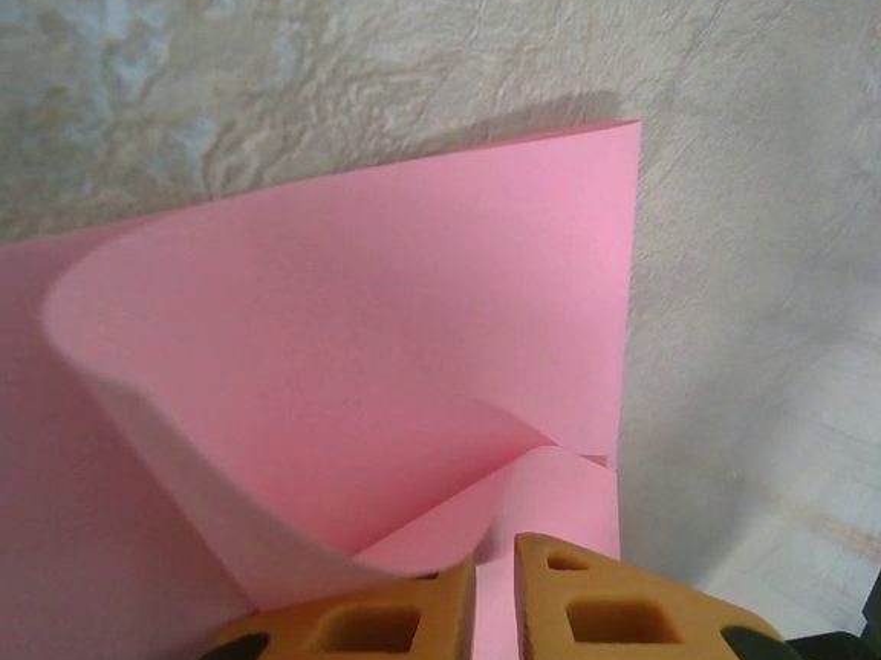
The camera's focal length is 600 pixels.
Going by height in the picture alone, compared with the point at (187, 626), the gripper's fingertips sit higher.
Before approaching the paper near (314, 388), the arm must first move 1.9cm left and 3.9cm up.
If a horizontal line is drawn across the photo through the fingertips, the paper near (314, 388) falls above it.
